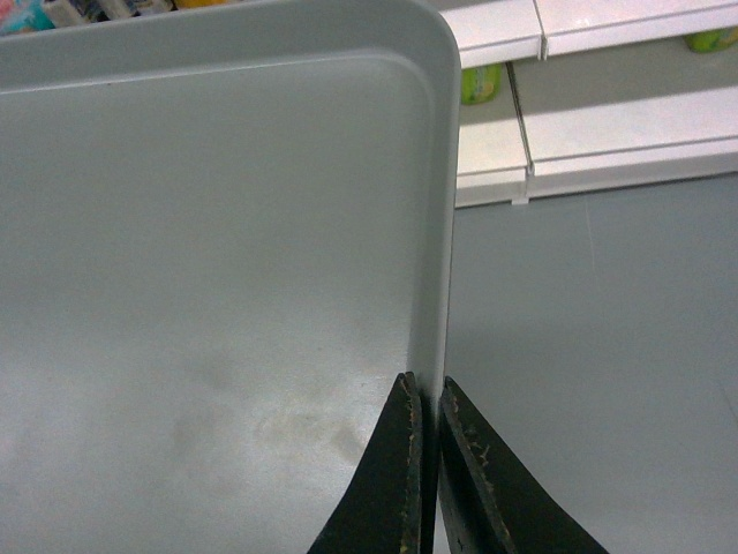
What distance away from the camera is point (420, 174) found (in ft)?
0.42

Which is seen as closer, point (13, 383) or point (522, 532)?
point (522, 532)

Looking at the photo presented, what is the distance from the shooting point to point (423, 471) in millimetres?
88

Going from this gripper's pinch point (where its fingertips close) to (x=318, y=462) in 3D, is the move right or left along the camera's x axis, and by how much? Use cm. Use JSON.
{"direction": "left", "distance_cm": 2.2}

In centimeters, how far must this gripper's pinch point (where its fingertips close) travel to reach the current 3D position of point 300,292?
4.0

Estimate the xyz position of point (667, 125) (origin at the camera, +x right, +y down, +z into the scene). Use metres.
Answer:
(0.570, -0.316, 0.905)

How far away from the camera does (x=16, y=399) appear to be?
0.12m

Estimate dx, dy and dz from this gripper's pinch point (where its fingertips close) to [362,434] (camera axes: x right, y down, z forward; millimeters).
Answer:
(-12, 10, 1)

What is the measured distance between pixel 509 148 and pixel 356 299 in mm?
910

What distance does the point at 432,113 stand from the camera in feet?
0.44

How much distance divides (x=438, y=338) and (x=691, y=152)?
102.2 centimetres

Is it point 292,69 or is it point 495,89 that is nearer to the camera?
point 292,69

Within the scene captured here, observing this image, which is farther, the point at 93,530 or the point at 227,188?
the point at 227,188

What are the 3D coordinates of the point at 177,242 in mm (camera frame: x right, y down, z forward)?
(-58, -12, 133)

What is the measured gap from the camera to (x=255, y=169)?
0.14 meters

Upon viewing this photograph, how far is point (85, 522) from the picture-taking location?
0.11 metres

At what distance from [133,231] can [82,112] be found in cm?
6.6

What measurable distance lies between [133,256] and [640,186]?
1.07 metres

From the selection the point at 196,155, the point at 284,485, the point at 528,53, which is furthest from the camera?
the point at 528,53

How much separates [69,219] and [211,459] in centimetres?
9.4

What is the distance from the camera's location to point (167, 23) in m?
0.15

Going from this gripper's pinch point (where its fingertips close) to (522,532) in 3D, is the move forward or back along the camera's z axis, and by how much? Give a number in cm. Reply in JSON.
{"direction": "back", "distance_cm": 4.1}

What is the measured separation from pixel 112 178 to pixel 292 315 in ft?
0.28

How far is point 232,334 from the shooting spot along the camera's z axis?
118mm

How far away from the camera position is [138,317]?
125 mm

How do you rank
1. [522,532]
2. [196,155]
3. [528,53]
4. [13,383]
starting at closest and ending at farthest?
[522,532], [13,383], [196,155], [528,53]

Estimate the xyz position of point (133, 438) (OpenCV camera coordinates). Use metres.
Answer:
(-0.060, 0.037, 0.112)
